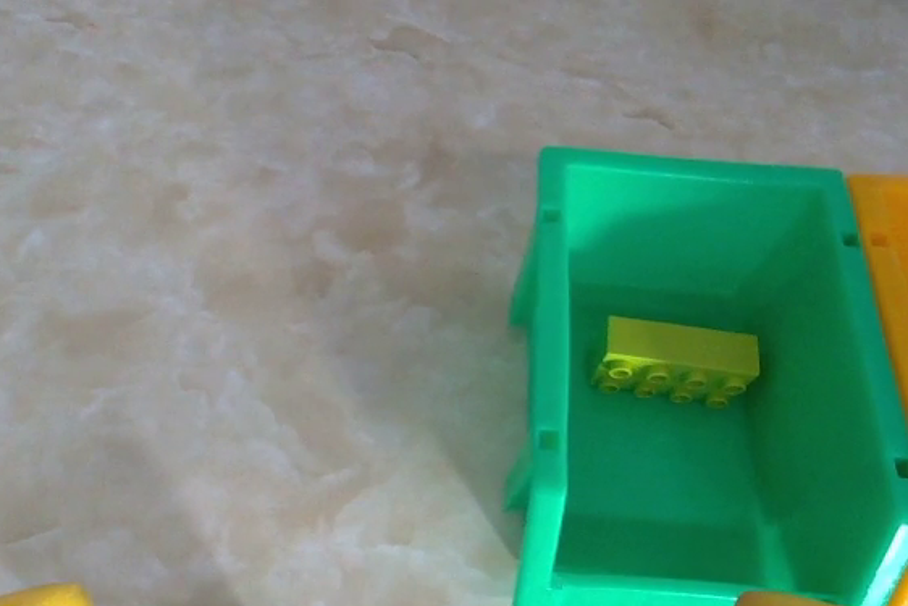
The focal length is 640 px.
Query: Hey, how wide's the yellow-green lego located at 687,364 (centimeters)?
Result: ~3 centimeters.
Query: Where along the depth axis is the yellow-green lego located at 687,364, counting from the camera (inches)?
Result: ~10 inches.
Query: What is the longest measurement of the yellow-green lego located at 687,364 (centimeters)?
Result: ~6 centimeters.
